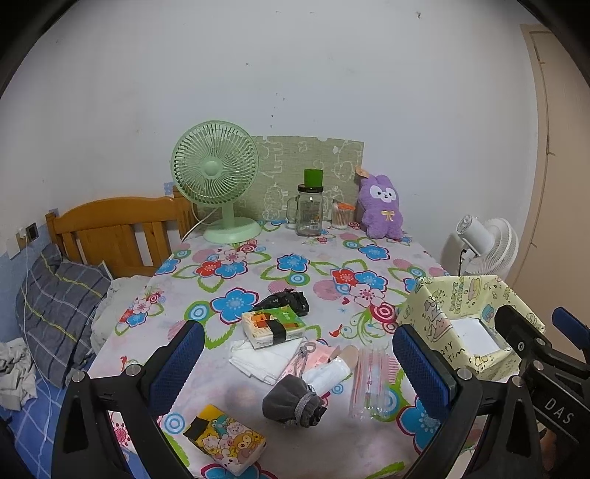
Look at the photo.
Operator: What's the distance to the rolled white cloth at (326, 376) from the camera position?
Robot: ~23.9 cm
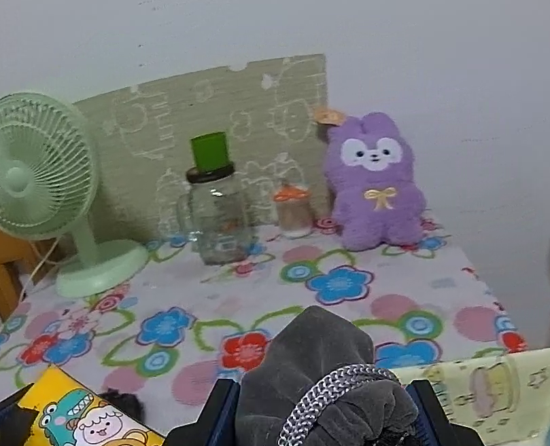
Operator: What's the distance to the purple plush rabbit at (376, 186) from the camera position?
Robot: ~57.9 cm
